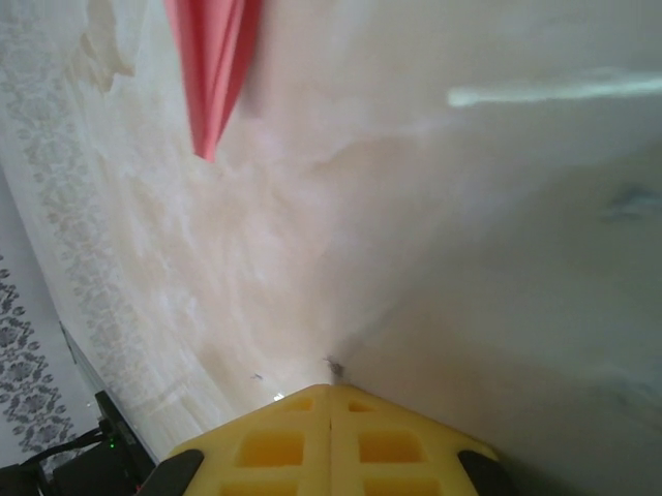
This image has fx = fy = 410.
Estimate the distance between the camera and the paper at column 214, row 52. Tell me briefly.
Around 7.5 centimeters.
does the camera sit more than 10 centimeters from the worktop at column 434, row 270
No
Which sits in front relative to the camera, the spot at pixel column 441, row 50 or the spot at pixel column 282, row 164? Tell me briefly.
I'd say the spot at pixel column 441, row 50.
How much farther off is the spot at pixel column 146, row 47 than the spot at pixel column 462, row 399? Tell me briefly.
My estimate is 4.2 centimeters.
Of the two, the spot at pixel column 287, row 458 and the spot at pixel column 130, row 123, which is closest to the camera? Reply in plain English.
The spot at pixel column 287, row 458, by the look of it.
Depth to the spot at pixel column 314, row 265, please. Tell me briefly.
8.2 centimeters.
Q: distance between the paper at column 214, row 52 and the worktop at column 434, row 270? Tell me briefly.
I get 5.6 centimeters.
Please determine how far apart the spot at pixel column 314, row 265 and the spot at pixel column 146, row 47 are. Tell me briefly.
Around 7.7 centimeters.
